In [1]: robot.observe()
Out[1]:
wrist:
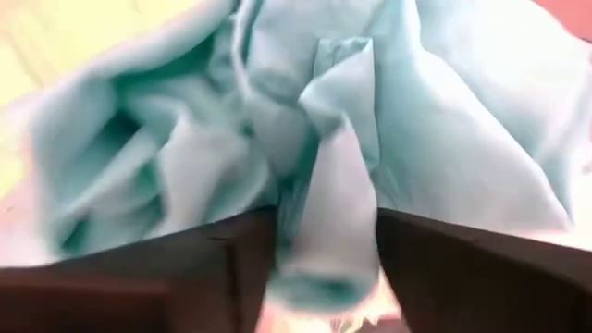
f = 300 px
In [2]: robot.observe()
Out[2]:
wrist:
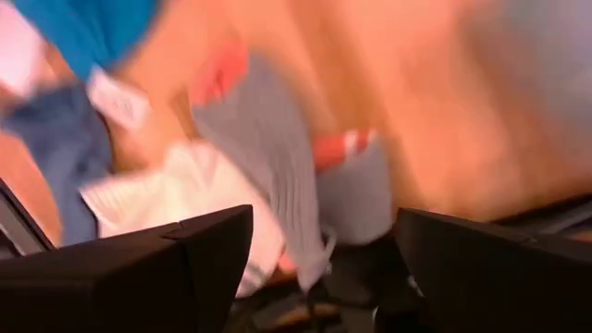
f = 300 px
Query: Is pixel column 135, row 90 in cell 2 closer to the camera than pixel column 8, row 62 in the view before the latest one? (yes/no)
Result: no
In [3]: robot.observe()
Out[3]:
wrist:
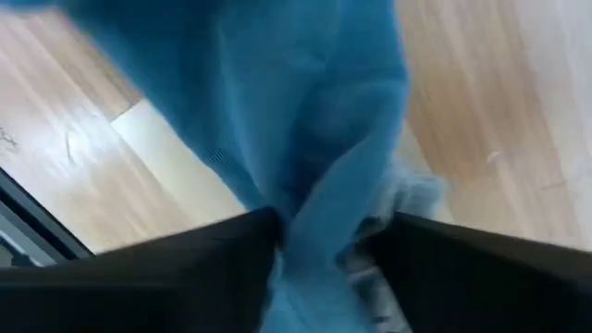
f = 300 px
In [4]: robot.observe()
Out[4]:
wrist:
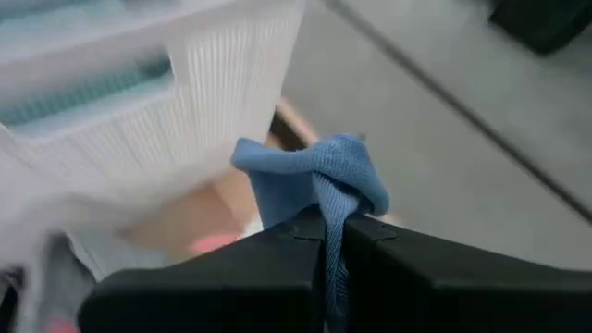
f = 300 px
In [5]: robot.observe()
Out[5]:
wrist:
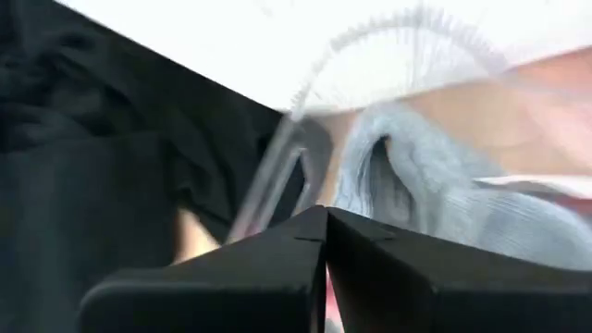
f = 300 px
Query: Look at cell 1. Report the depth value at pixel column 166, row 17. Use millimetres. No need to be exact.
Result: 173
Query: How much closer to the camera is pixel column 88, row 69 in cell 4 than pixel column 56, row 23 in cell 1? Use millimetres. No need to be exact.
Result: 34
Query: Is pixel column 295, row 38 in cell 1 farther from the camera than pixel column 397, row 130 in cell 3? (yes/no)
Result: yes
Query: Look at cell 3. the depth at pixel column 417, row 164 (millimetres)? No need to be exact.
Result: 95
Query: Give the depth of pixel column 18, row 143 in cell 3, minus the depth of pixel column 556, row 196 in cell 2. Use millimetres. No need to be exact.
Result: -137
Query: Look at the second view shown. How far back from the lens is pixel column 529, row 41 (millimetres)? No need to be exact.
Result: 212
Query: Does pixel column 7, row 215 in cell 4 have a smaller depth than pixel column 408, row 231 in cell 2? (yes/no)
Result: no
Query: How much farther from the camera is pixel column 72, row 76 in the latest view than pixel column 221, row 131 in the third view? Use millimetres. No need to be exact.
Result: 106
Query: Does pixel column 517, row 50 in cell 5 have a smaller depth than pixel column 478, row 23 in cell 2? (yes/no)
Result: yes
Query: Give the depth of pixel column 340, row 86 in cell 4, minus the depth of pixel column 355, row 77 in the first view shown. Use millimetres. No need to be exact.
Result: 1461
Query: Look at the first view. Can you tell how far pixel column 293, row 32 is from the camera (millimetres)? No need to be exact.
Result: 116
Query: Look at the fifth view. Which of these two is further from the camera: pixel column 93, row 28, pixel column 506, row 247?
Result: pixel column 93, row 28
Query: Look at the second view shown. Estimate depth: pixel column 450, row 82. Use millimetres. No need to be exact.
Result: 229
